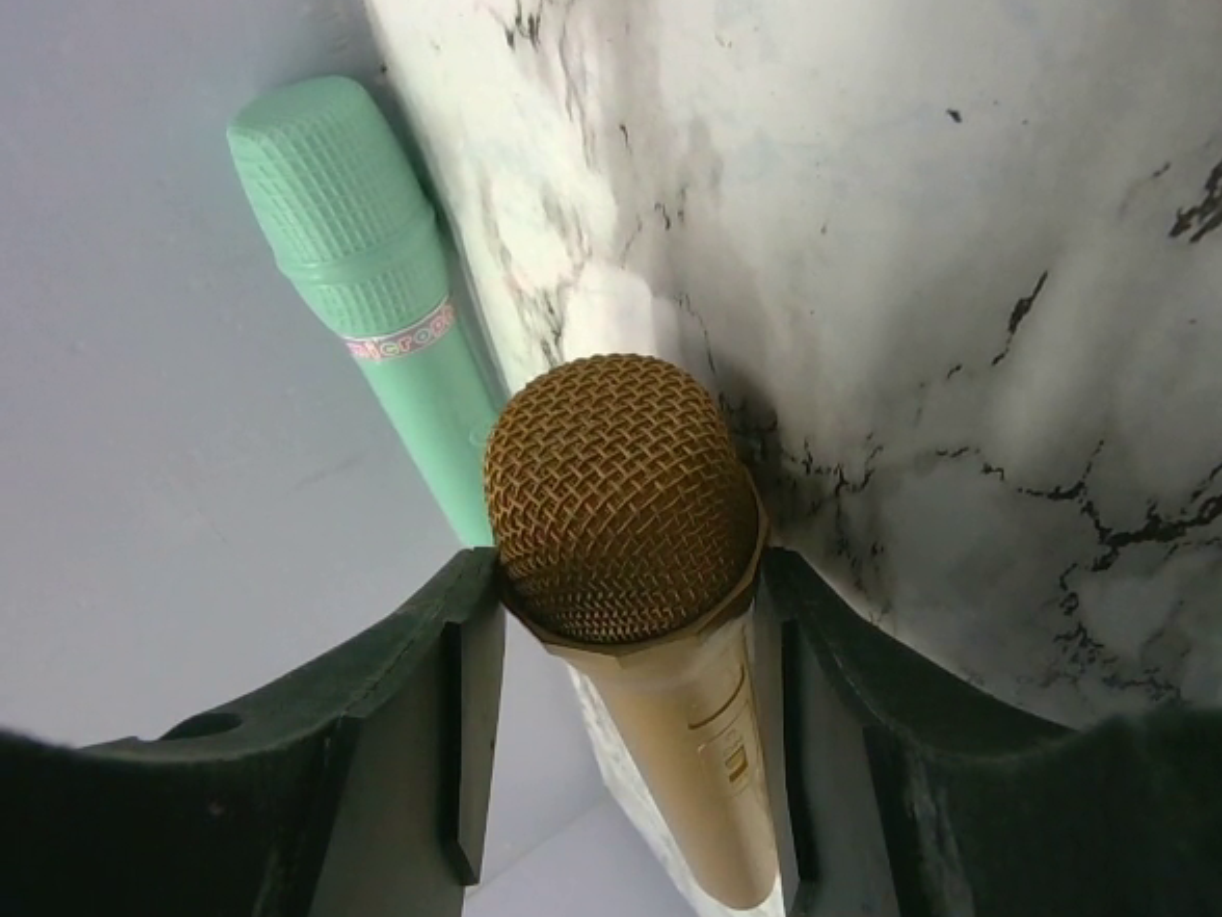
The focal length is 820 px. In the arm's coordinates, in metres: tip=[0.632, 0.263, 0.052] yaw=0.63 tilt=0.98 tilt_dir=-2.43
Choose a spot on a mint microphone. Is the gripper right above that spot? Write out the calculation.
Mint microphone: pixel (343, 213)
Going straight down, the gripper lands at: (756, 501)
Offset right in the image ≈ -0.127 m
Offset up in the image ≈ 0.004 m
Image right, in the arm's axes = (cos(yaw), sin(yaw)) = (cos(0.63), sin(0.63)) = (0.808, 0.589)
Image up, in the arm's axes = (-sin(yaw), cos(yaw)) = (-0.589, 0.808)
Move = offset right · image right + offset up · image up = -0.127 · (0.808, 0.589) + 0.004 · (-0.589, 0.808) = (-0.105, -0.072) m
Goal = tip + move = (0.632, 0.263) + (-0.105, -0.072) = (0.527, 0.191) m
Distance to move = √((-0.105)² + (-0.072)²) = 0.127 m
Lined up (within 0.02 m)? 0.127 ≥ 0.02, so no
